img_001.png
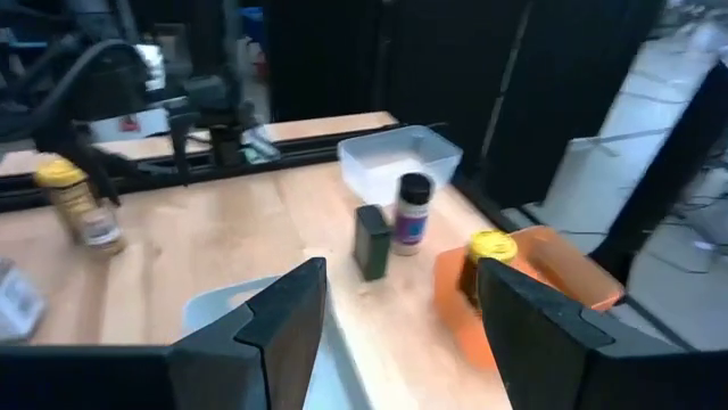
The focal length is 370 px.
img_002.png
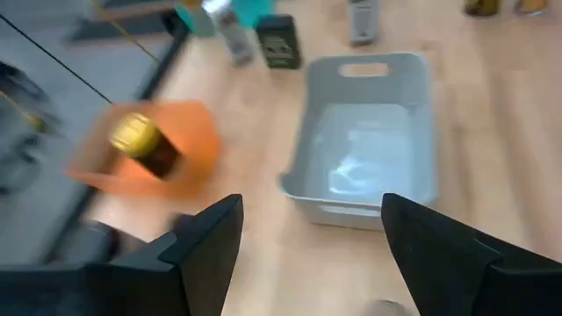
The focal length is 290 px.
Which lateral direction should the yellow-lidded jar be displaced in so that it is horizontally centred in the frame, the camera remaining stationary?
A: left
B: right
B
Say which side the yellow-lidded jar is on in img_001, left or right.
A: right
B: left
B
